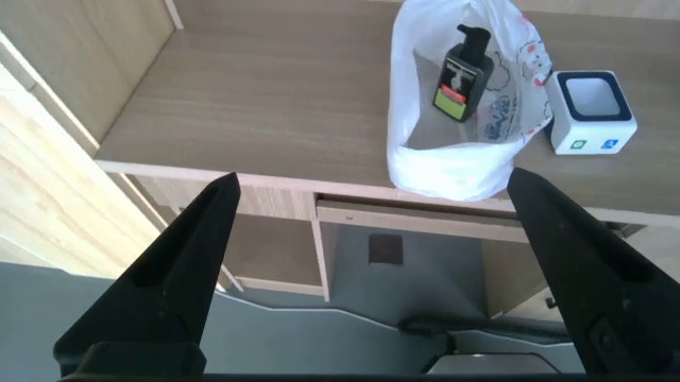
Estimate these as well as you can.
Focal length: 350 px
**Distance of the point at [561, 35] from the lens, in mm? Write numbers in words.**
Six hundred sixty-eight millimetres.

**Estimate the distance that separates the point at [137, 224] and the point at [663, 173]. (in mm) Write numbers in words.**
Eight hundred ninety-two millimetres.

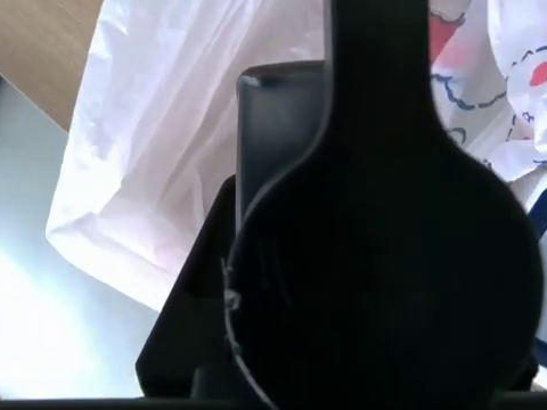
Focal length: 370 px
**Distance of the point at [58, 264] from the lens, in mm? Write numbers in words.**
One thousand three hundred thirty-nine millimetres.

**Estimate the distance that separates the point at [213, 90] and the point at [90, 197]. (in mm) Write numbers in words.**
One hundred fifteen millimetres.

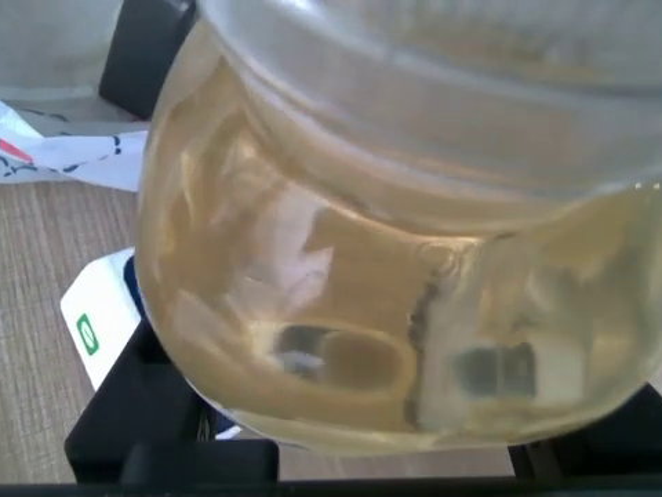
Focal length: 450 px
**Distance of the point at [88, 305] from the lens, in mm? Write numbers in words.**
One hundred eighty millimetres.

**Estimate the distance that separates the point at [61, 247] and the point at [88, 305]. (in mm) Write numbers in words.**
Fifty-six millimetres.

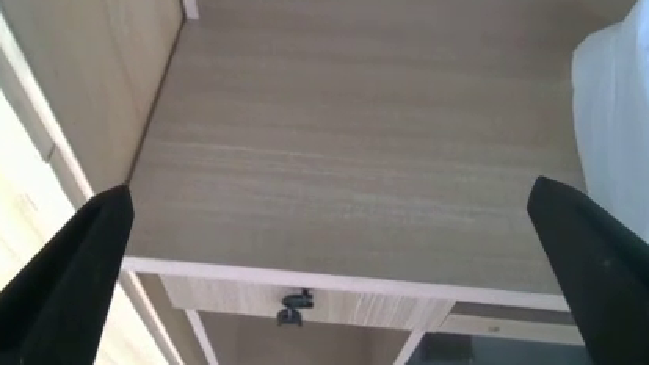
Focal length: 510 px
**Distance of the point at [265, 60] from the lens, in mm? Write numbers in words.**
Five hundred eighty-six millimetres.

**Estimate the distance that separates the point at [456, 267] and the point at [347, 121]. (in mm) Write numbers in words.**
One hundred eighty-six millimetres.

